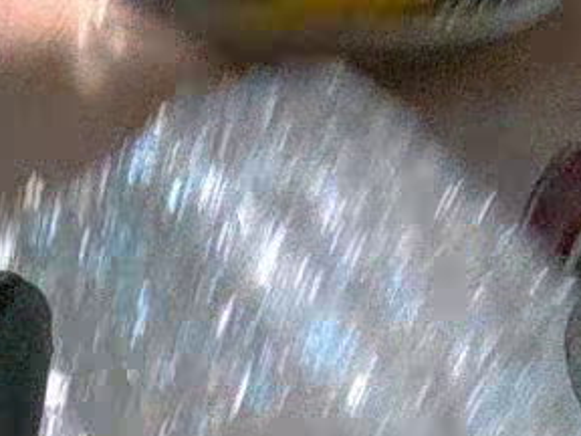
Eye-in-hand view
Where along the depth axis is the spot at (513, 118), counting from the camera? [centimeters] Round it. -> Approx. 23 centimeters.
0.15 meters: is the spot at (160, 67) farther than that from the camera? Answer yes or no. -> Yes.
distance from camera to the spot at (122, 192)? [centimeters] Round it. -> Approx. 17 centimeters.
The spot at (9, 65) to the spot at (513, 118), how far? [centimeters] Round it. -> Approx. 14 centimeters.
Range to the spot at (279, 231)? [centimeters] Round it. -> Approx. 14 centimeters.
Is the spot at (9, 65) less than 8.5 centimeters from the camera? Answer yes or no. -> No.
